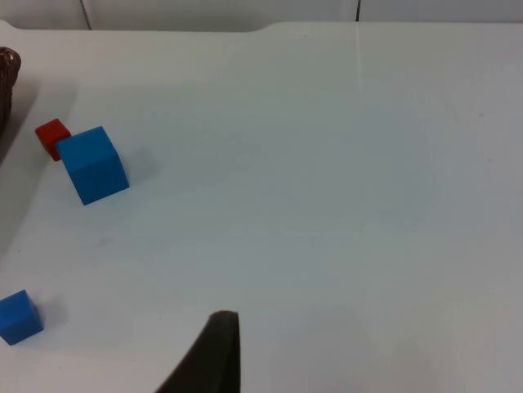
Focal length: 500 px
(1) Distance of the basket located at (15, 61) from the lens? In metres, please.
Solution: I'd say 0.562 m.
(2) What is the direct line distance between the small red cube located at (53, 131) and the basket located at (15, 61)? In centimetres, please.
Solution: ~9.7 cm
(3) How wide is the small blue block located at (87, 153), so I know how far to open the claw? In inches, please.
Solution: About 1.9 in, judging by the image.
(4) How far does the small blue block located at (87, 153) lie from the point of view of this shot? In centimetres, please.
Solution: Its depth is about 48.9 cm.
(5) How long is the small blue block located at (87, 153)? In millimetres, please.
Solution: Probably 67 mm.
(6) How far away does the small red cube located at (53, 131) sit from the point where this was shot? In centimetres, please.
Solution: 54.3 cm from the camera.
